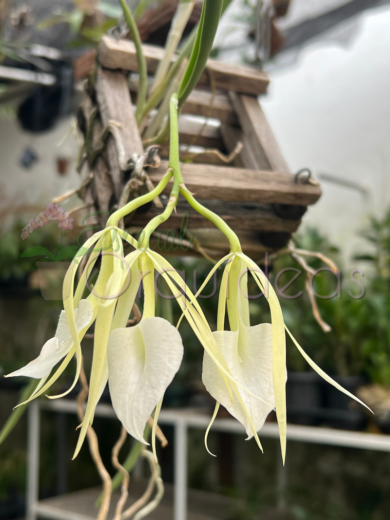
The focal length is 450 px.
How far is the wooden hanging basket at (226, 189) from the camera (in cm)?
35.7
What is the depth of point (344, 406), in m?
0.929
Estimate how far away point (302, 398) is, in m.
0.938
